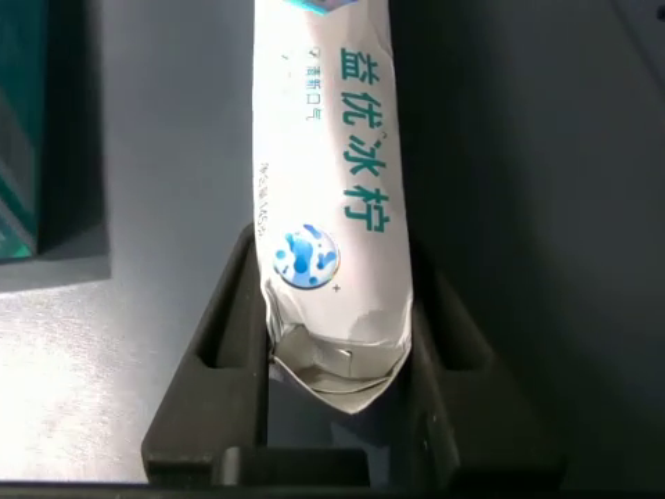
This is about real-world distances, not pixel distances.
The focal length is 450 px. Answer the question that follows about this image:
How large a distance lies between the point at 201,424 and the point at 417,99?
0.464 ft

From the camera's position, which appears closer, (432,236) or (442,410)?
(442,410)

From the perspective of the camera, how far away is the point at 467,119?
0.175 meters

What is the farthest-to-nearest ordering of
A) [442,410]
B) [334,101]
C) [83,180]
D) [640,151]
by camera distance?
[640,151] → [83,180] → [334,101] → [442,410]

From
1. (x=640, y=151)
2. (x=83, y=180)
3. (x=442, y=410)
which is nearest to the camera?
(x=442, y=410)

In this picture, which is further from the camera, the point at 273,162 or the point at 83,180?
the point at 83,180

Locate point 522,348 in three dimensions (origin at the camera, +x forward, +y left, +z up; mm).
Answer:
(151, -59, -32)

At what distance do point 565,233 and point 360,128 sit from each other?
100 mm

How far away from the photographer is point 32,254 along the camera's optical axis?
12.8cm

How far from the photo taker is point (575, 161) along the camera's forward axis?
17.9 cm

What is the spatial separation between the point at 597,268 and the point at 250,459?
147mm

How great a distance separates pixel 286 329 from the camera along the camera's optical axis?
0.301 feet

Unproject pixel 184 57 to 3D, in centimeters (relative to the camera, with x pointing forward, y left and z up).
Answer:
(16.5, 5.6, 7.1)

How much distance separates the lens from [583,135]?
183 millimetres

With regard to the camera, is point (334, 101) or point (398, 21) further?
point (398, 21)

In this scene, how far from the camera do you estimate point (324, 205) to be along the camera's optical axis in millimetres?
97

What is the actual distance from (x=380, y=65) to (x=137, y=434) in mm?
116

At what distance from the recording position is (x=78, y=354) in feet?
0.406

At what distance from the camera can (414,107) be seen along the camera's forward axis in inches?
6.80

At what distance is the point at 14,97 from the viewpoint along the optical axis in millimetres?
120

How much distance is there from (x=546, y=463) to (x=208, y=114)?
14.2cm

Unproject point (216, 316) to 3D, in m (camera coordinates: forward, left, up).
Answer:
(0.093, 0.025, -0.014)

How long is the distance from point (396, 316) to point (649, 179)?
0.140m
